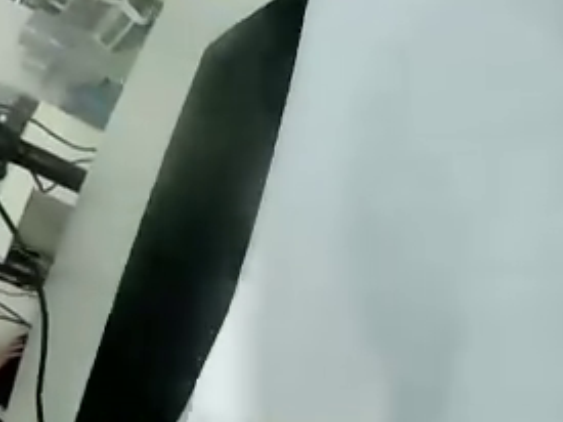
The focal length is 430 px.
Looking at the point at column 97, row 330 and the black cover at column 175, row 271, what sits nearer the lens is the black cover at column 175, row 271.
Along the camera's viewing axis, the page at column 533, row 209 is 85 mm out.
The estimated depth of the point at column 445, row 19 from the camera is 131 mm.
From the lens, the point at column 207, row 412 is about 132 mm away.
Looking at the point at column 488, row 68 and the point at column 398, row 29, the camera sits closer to the point at column 488, row 68.
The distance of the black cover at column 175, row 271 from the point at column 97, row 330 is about 82 mm.
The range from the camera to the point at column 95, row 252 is 289 mm.
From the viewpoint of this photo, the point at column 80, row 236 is 338 mm away.
